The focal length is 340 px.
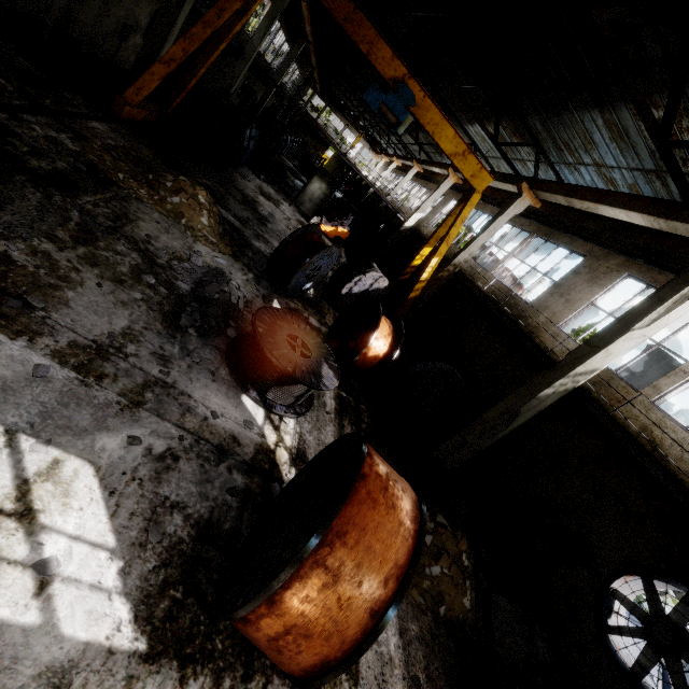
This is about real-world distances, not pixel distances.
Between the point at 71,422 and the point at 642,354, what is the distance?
12.6 m

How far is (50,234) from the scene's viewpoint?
5.30 m

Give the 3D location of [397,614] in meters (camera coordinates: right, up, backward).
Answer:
(0.78, -3.93, -5.02)

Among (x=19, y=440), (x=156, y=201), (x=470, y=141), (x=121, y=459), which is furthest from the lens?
(x=470, y=141)

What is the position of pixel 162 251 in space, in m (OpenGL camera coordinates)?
(-3.80, 1.94, -7.18)

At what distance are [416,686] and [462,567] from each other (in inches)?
81.2

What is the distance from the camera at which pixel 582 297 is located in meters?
12.1

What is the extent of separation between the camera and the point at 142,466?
3.89 meters

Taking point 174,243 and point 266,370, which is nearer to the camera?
point 266,370

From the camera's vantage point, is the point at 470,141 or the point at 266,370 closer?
the point at 266,370

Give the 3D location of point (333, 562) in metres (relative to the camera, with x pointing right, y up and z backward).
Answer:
(-0.09, -1.69, -2.67)

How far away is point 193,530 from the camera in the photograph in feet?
12.5

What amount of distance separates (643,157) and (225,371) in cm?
1264

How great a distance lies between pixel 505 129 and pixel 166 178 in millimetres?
14665

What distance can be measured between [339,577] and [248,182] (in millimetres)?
17485

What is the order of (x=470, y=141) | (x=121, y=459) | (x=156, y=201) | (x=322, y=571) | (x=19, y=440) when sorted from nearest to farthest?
(x=322, y=571) → (x=19, y=440) → (x=121, y=459) → (x=156, y=201) → (x=470, y=141)

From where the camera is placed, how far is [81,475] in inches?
134

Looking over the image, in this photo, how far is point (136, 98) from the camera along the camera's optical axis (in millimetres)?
9938

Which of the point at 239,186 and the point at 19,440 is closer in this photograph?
the point at 19,440

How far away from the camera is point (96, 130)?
8.86 m

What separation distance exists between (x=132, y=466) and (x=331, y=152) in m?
83.8

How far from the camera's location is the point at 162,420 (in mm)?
4465

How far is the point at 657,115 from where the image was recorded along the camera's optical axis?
834 centimetres
